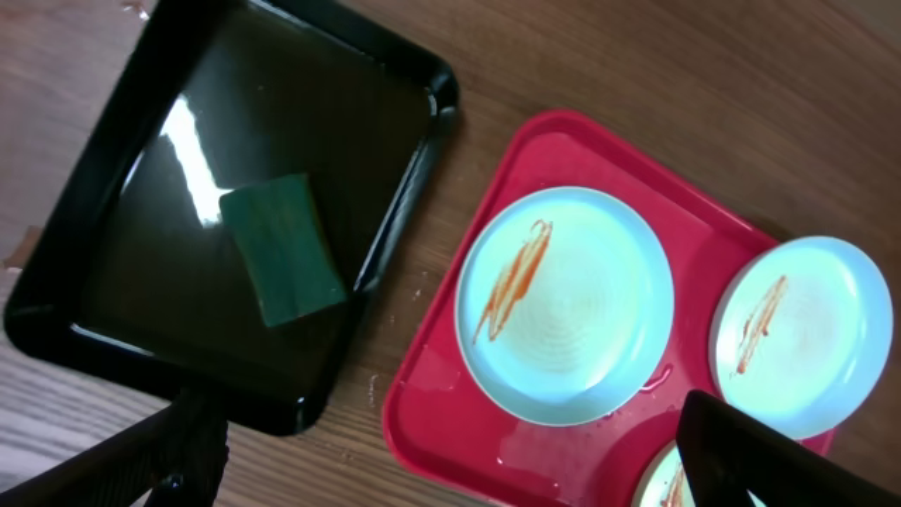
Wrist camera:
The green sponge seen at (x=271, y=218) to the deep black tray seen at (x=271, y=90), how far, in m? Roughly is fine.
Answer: ~0.10 m
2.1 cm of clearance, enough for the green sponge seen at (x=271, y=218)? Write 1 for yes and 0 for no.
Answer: 0
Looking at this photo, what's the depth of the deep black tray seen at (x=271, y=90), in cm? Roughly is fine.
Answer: Approximately 32 cm.
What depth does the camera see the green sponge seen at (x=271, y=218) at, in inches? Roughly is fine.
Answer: It's roughly 11 in from the lens.
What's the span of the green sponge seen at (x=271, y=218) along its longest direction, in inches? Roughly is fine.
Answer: Looks like 3 in.
